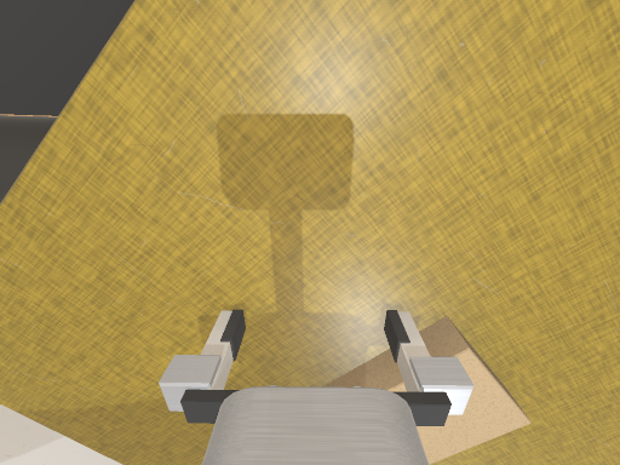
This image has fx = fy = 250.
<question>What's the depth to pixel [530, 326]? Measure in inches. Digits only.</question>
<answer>6.7</answer>
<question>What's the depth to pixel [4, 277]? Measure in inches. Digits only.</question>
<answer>6.3</answer>
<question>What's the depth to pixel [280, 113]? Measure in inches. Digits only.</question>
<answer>4.8</answer>
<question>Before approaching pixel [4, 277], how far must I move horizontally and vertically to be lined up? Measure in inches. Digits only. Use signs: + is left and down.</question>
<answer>[7.7, -0.9]</answer>
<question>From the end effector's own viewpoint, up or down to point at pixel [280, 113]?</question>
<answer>up</answer>
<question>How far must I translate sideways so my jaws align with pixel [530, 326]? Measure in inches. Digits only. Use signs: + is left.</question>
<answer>-5.7</answer>
